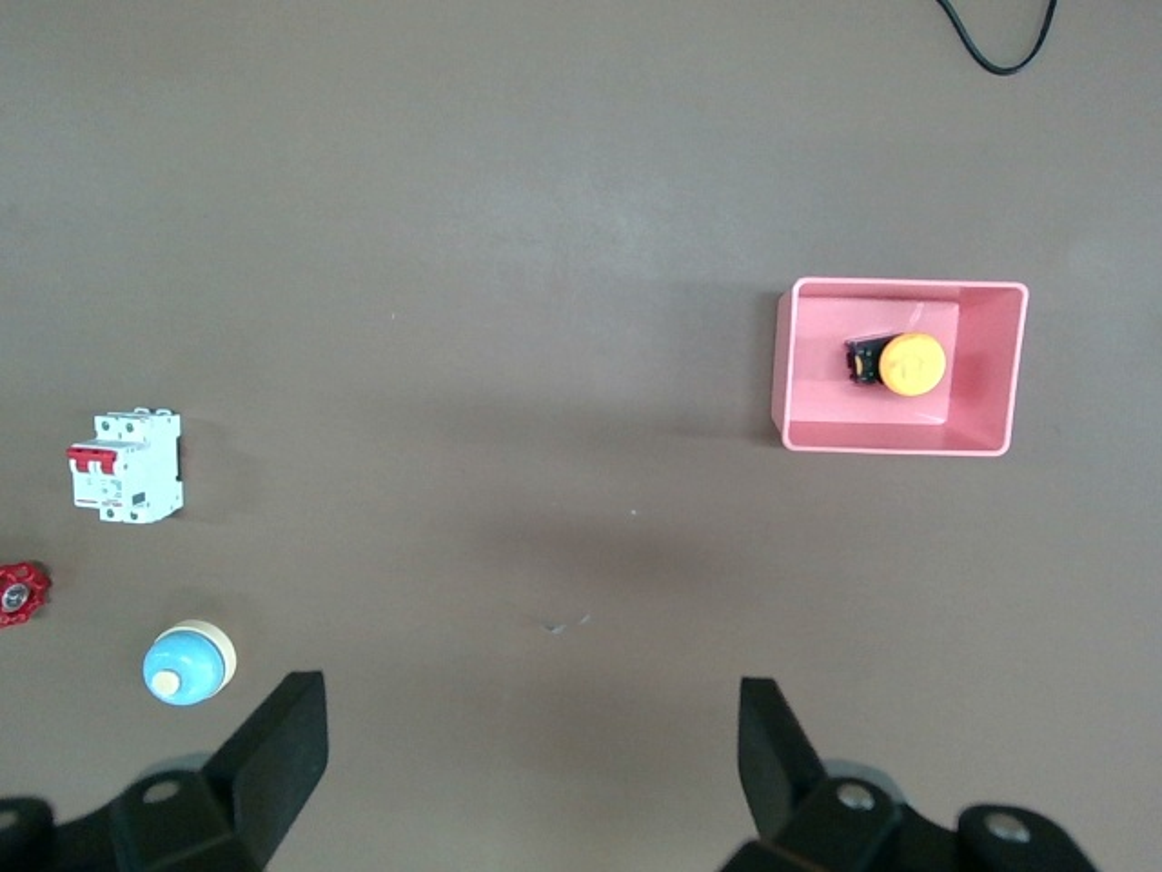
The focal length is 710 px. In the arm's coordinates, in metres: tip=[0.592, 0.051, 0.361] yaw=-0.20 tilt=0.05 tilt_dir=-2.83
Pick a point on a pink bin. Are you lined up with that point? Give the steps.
Pink bin: pixel (825, 413)
Going straight down, the gripper lands at: (589, 448)
Error right in the image: about 0.172 m
Error up in the image: about 0.026 m
Image right, in the arm's axes = (cos(yaw), sin(yaw)) = (cos(-0.20), sin(-0.20)) = (0.980, -0.199)
Image up, in the arm's axes = (-sin(yaw), cos(yaw)) = (0.199, 0.980)
Move = error right * image right + error up * image up = 0.172 * (0.980, -0.199) + 0.026 * (0.199, 0.980) = (0.174, -0.009) m
Target = tip + move = (0.592, 0.051) + (0.174, -0.009) = (0.766, 0.042) m
Length of the move = sqrt(0.174^2 + (-0.009)^2) = 0.174 m
Lined up (within 0.02 m)? 0.174 >= 0.02, so no
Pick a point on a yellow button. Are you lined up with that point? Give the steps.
Yellow button: pixel (914, 362)
Going straight down, the gripper lands at: (589, 448)
Error right in the image: about 0.201 m
Error up in the image: about 0.065 m
Image right, in the arm's axes = (cos(yaw), sin(yaw)) = (cos(-0.20), sin(-0.20)) = (0.980, -0.199)
Image up, in the arm's axes = (-sin(yaw), cos(yaw)) = (0.199, 0.980)
Move = error right * image right + error up * image up = 0.201 * (0.980, -0.199) + 0.065 * (0.199, 0.980) = (0.210, 0.024) m
Target = tip + move = (0.592, 0.051) + (0.210, 0.024) = (0.802, 0.075) m
Length of the move = sqrt(0.210^2 + 0.024^2) = 0.211 m
Lined up (within 0.02 m)? 0.211 >= 0.02, so no
